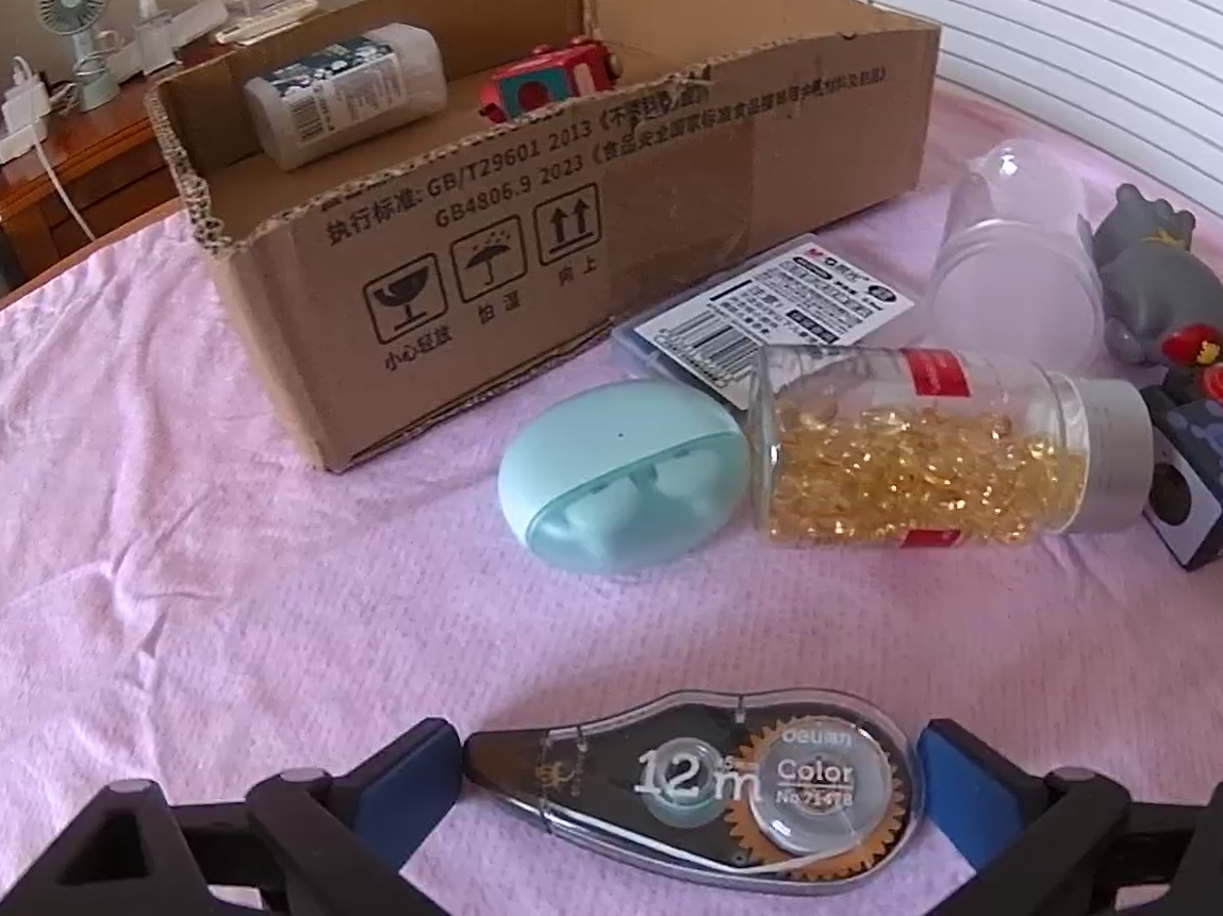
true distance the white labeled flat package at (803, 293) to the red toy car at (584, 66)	140 millimeters.
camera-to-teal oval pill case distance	174 millimeters.
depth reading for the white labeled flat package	233 millimeters.
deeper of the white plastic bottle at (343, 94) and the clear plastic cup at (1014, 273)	The white plastic bottle.
